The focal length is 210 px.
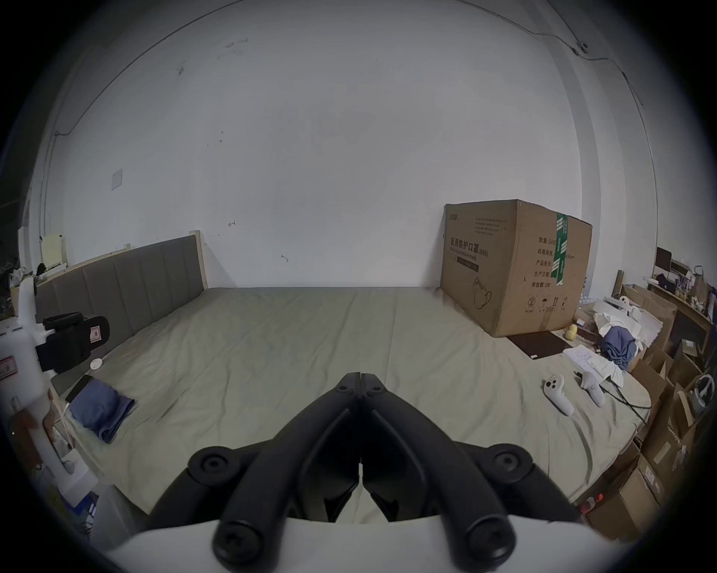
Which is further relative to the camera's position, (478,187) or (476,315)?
(478,187)

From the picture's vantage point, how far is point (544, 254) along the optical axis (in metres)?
0.564

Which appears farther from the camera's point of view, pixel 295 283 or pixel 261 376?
pixel 295 283

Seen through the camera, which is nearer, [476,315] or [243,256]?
[476,315]

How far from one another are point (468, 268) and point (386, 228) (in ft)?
1.605

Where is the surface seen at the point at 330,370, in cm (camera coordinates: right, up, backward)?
(-7.1, -21.6, -52.3)

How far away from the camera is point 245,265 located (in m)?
1.175

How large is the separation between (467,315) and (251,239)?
1.211 meters

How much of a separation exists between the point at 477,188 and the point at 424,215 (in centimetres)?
38.6

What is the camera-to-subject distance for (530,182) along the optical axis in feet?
3.338

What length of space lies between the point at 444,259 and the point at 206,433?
1.270m

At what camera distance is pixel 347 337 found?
2.246ft

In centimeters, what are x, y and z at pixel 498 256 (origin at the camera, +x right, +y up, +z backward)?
(50.2, 10.8, -65.1)

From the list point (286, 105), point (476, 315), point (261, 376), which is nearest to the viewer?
point (261, 376)

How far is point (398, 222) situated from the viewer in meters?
1.127

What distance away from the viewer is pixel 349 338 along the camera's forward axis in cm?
67.5

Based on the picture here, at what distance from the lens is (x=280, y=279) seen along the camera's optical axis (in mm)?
1208

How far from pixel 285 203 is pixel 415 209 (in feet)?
2.366

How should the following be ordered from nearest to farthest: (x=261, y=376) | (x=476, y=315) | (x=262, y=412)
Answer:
(x=262, y=412) → (x=261, y=376) → (x=476, y=315)

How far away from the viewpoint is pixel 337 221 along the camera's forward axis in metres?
1.118

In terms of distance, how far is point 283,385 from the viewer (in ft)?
1.506

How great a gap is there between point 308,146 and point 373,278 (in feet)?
2.749

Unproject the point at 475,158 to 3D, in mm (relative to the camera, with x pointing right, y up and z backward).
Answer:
(697, 763, -988)
